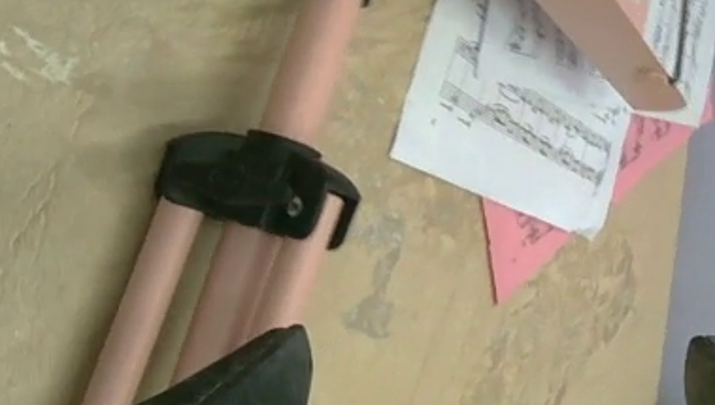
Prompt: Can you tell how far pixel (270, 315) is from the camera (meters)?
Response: 0.265 m

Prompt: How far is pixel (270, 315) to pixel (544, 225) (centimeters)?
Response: 23.5 cm

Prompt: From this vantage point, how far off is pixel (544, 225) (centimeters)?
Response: 45.8 cm

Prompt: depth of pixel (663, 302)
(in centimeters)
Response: 62.0 cm

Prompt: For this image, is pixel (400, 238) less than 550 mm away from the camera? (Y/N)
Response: Y

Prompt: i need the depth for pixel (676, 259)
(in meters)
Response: 0.679 m

